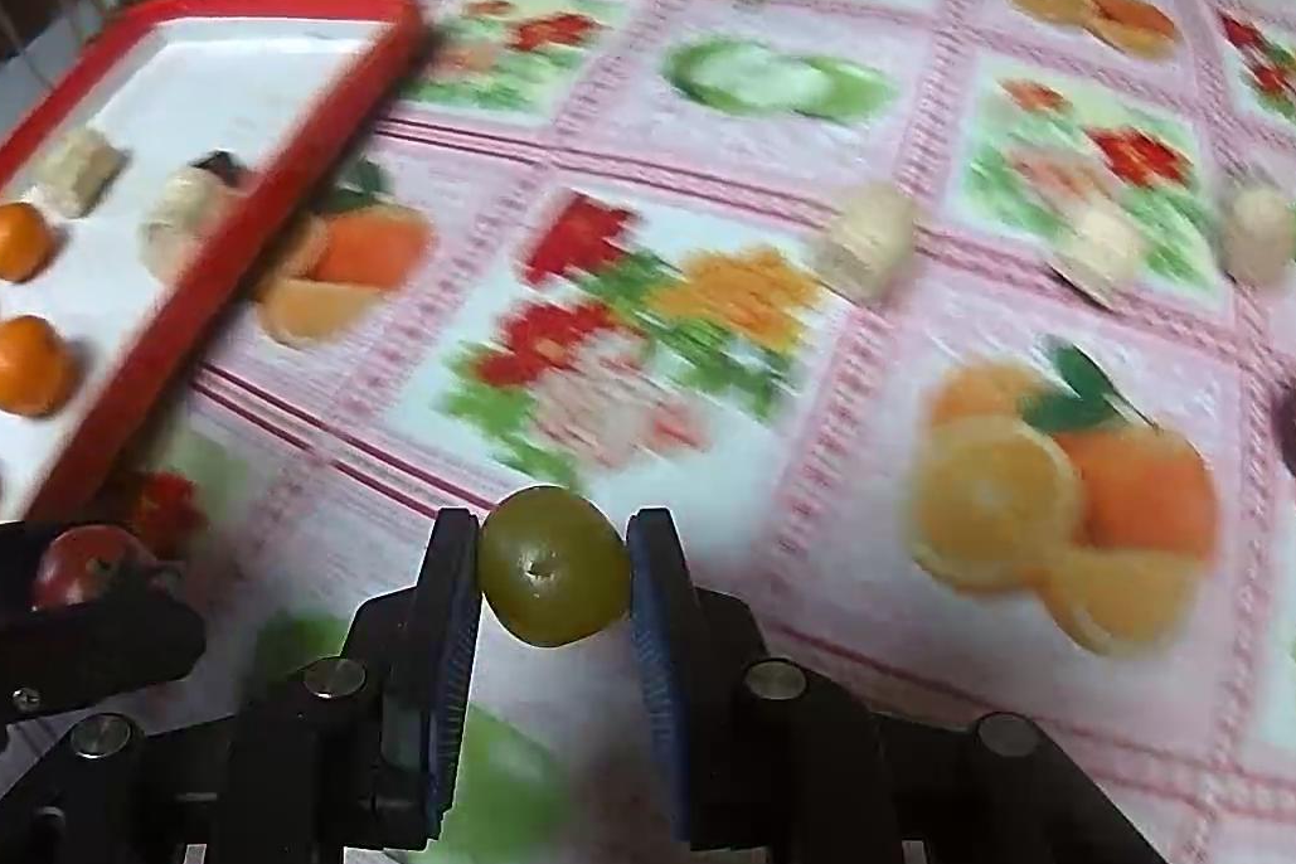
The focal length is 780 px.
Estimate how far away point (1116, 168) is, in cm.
20.5
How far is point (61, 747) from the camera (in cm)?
6.0
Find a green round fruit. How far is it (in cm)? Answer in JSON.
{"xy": [556, 582], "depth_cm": 10.7}
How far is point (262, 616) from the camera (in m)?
0.177
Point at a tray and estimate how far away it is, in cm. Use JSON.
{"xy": [286, 159], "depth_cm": 25.1}
